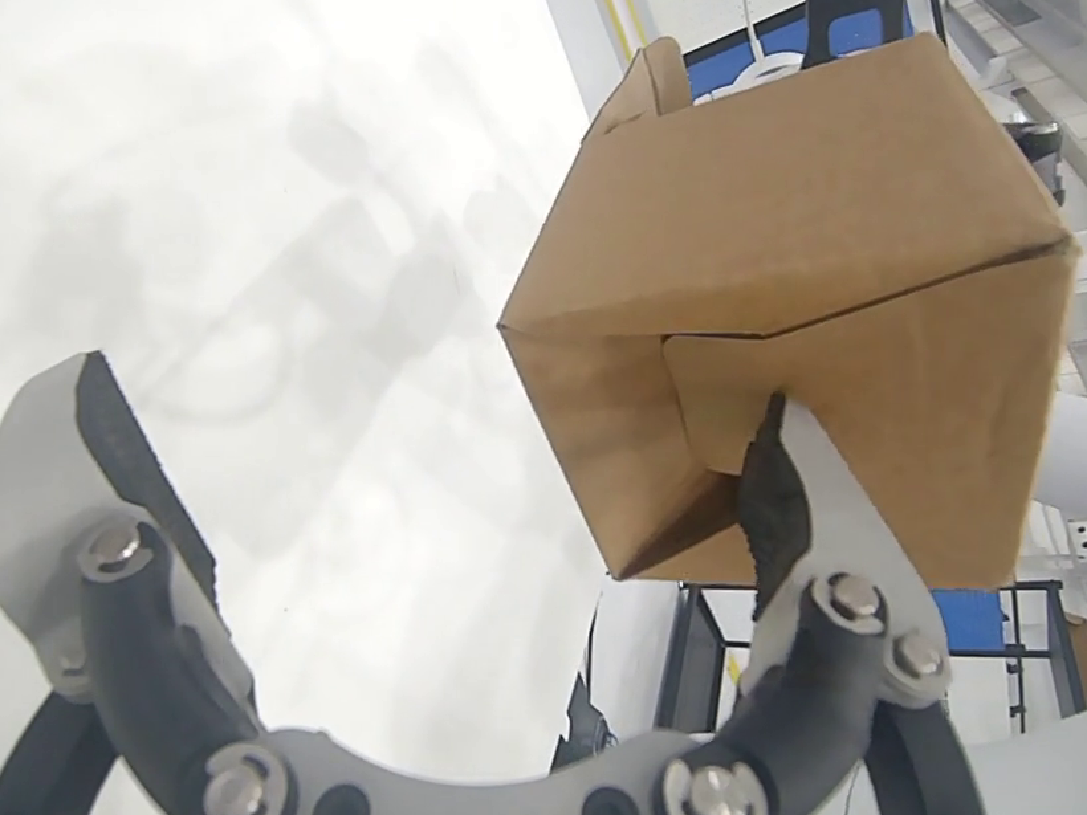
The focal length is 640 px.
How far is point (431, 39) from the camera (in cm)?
43.3
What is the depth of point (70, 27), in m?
0.227
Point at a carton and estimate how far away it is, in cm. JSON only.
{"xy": [798, 244], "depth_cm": 9.9}
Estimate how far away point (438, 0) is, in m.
0.446
